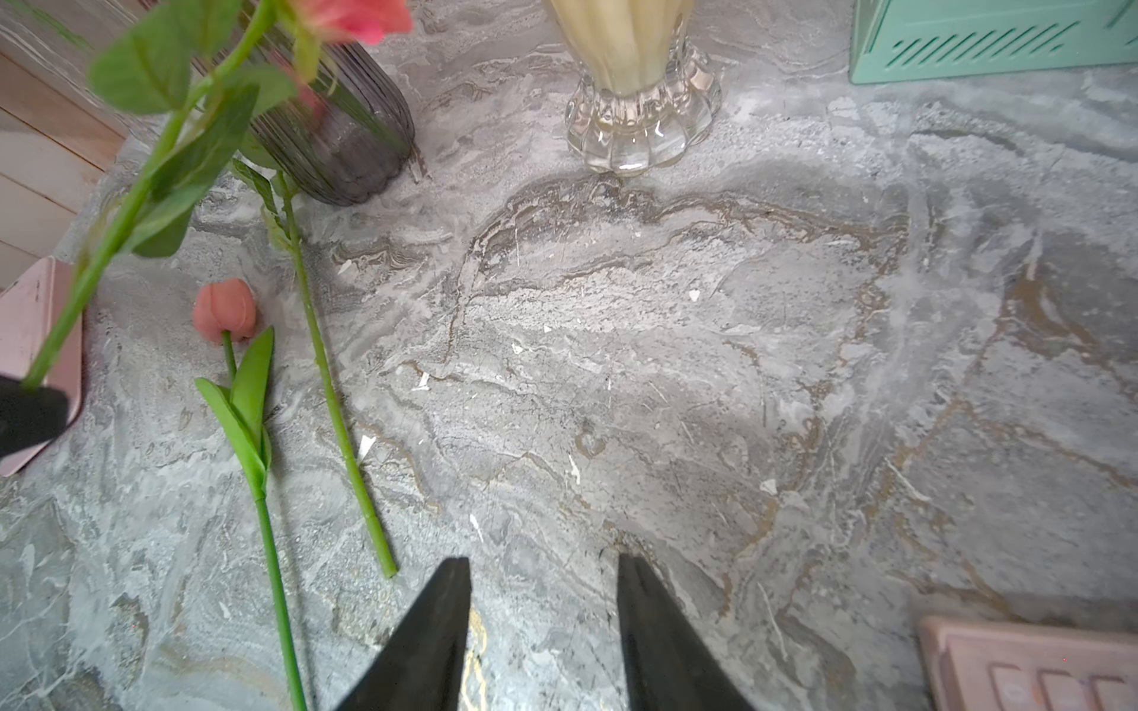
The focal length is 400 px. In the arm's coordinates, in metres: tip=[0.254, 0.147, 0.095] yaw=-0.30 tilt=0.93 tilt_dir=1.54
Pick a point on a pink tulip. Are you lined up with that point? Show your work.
Pink tulip: pixel (223, 307)
Spot straight below the gripper: (616, 562)
Error right in the picture ≈ -0.263 m
Error up in the picture ≈ 0.146 m
Picture right, in the arm's axes = (cos(yaw), sin(yaw)) = (cos(-0.30), sin(-0.30)) = (0.955, -0.296)
Picture up, in the arm's axes = (-sin(yaw), cos(yaw)) = (0.296, 0.955)
Move = error right × picture right + error up × picture up = -0.263 × (0.955, -0.296) + 0.146 × (0.296, 0.955) = (-0.208, 0.217) m
Target = tip + move = (0.254, 0.147) + (-0.208, 0.217) = (0.046, 0.364) m
Length of the move = √((-0.208)² + 0.217²) = 0.301 m
Lined up (within 0.02 m)? 0.301 ≥ 0.02, so no
